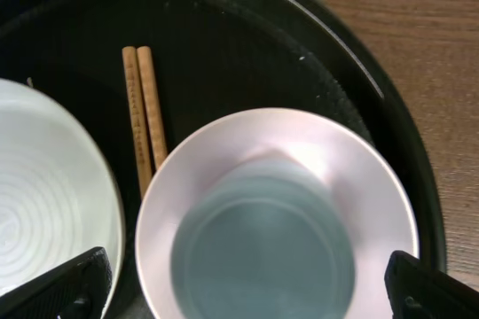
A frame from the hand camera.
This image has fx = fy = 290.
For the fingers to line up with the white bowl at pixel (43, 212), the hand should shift 5.2 inches to the left.
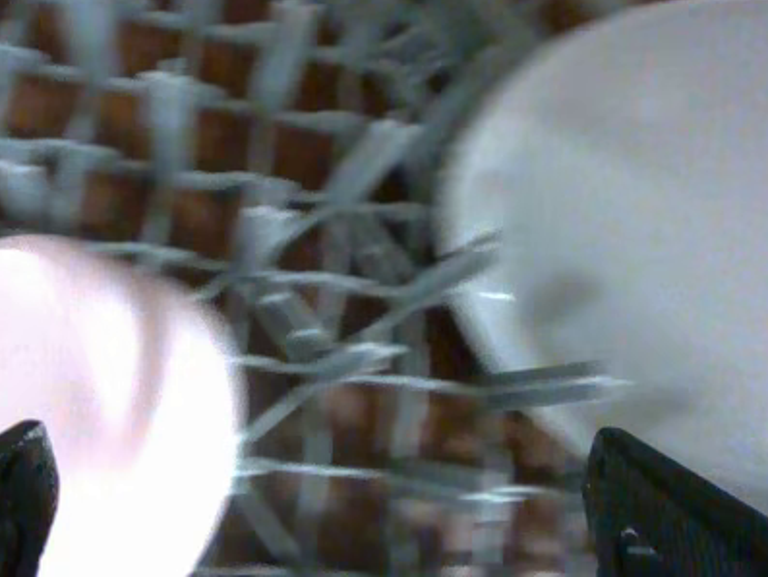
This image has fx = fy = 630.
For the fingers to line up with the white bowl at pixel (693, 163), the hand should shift 6.0 inches to the right.
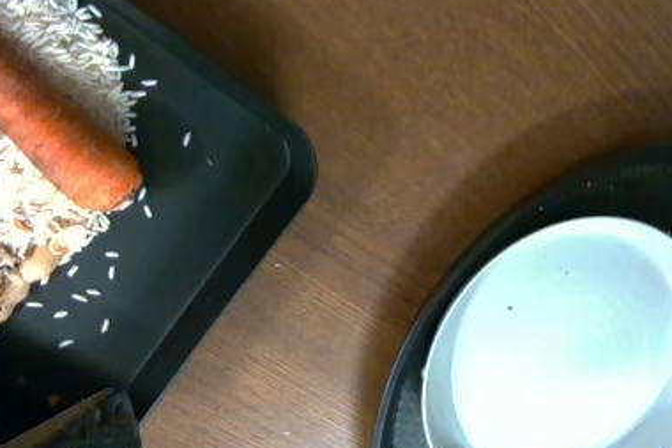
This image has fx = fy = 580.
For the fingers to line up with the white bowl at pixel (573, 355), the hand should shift 3.6 inches to the right.
